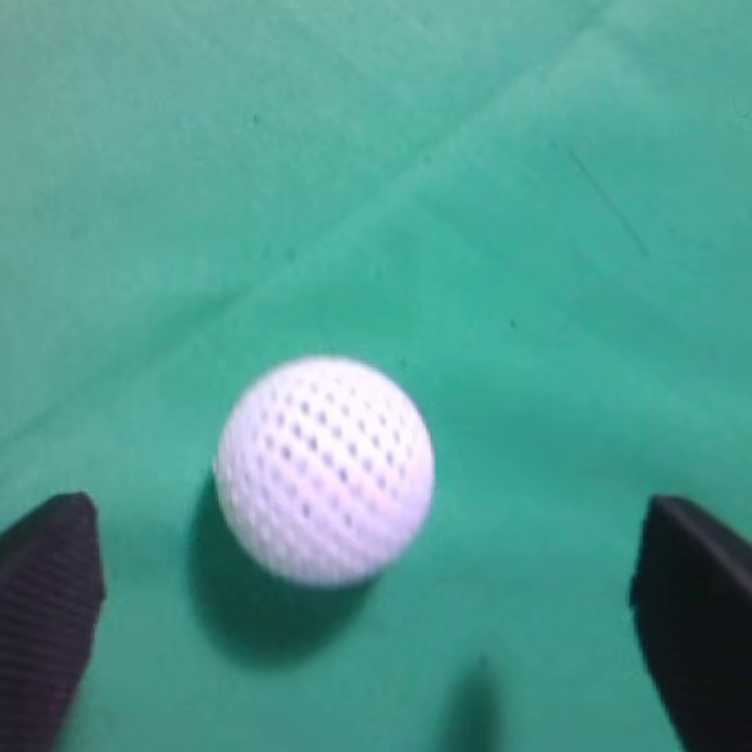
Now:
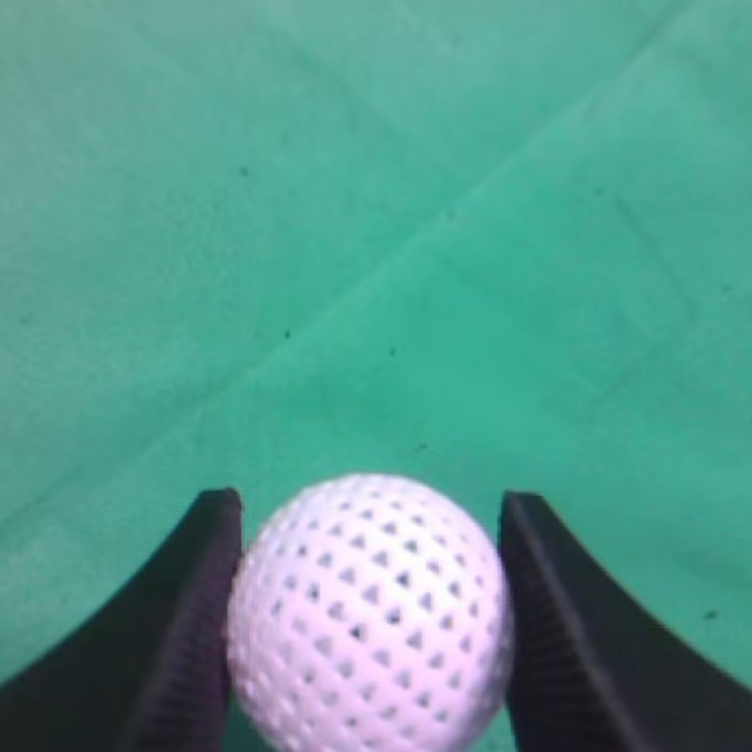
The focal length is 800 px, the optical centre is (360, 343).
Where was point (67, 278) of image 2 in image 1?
[111, 202]
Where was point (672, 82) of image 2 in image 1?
[611, 56]
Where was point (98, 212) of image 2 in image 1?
[138, 150]
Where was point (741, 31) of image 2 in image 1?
[667, 16]
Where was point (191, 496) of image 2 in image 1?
[208, 395]
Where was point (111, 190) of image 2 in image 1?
[149, 132]
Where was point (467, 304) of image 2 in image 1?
[443, 236]
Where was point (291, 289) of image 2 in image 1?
[293, 218]
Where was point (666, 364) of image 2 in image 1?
[621, 296]
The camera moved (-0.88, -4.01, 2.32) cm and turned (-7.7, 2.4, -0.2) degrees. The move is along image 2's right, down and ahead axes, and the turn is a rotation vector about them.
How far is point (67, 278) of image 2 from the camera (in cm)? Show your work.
In image 1: (111, 202)
Lens distortion: small
Corrected for the turn = (111, 202) rotated by (7.7, -2.4, 0.2) degrees = (65, 84)
Parallax in y = 84 - 278 = -194 px
Pixels from centre = 84 - 343 = -259 px
Depth = (focal length * move down - pixels from centre * move ahead) / parallax = (800 * (-4.01) - (-259) * 2.32) / (-194) = (-3208 - (-600.88)) / (-194) = -2607.12 / (-194) = 13.4 cm
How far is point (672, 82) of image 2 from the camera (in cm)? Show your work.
In image 1: (611, 56)
Lens distortion: small
Corrected for the turn = (611, 56) rotated by (7.7, -2.4, 0.2) degrees = (590, -67)
Parallax in y = -67 - 82 = -149 px
Pixels from centre = -67 - 343 = -410 px
Depth = (focal length * move down - pixels from centre * move ahead) / parallax = (800 * (-4.01) - (-410) * 2.32) / (-149) = (-3208 - (-951.2)) / (-149) = -2256.8 / (-149) = 15.1 cm
